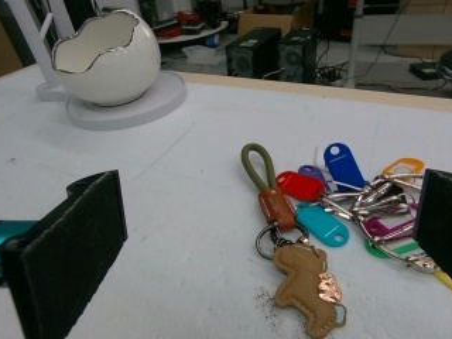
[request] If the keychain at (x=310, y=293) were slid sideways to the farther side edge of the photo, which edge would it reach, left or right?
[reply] Left.
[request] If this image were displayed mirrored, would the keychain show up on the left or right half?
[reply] Left.
